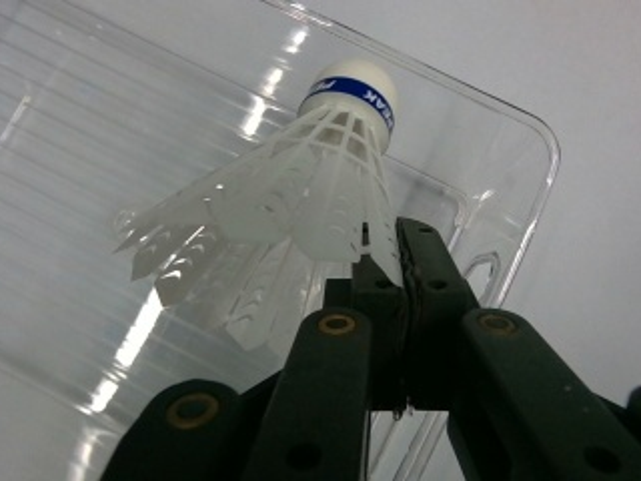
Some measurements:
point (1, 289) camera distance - 0.194 metres
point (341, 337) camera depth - 0.071 metres
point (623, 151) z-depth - 0.187 metres
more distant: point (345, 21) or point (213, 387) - point (345, 21)
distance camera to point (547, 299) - 0.181 metres
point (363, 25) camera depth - 0.199 metres
